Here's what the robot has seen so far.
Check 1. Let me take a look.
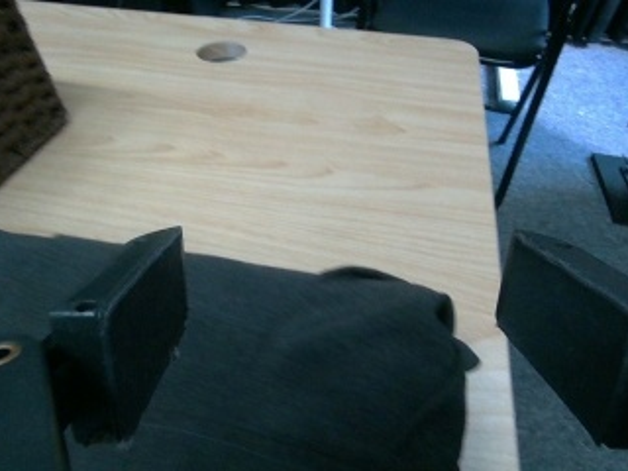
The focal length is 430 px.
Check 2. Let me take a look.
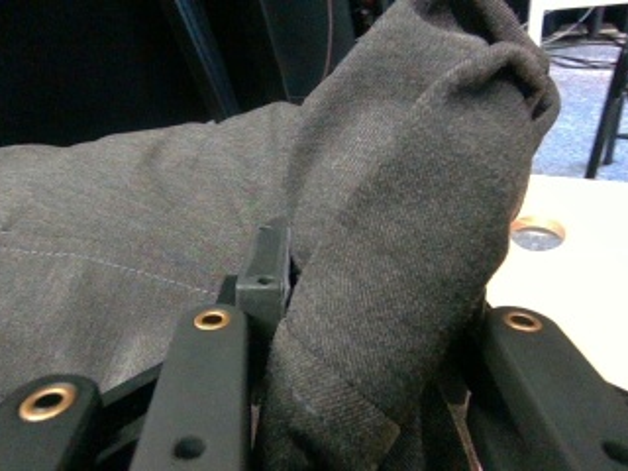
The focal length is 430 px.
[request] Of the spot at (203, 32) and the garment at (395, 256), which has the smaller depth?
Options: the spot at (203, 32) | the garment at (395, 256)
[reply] the garment at (395, 256)
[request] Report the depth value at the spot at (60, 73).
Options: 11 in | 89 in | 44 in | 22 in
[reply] 44 in
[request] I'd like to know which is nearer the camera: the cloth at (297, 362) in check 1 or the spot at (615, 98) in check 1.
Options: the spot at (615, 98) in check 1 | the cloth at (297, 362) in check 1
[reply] the cloth at (297, 362) in check 1
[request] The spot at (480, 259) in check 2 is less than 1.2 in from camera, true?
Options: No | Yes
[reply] No
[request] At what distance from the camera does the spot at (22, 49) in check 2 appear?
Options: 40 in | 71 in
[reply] 40 in
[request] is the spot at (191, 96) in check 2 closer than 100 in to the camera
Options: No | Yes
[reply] Yes
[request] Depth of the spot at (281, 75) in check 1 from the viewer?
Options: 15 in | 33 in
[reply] 15 in
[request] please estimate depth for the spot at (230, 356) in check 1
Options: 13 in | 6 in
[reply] 6 in
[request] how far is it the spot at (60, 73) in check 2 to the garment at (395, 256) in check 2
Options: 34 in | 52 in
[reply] 52 in
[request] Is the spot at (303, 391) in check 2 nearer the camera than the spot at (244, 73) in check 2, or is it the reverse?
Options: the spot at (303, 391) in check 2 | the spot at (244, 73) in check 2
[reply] the spot at (303, 391) in check 2
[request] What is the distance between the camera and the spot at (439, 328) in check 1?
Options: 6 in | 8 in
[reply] 6 in
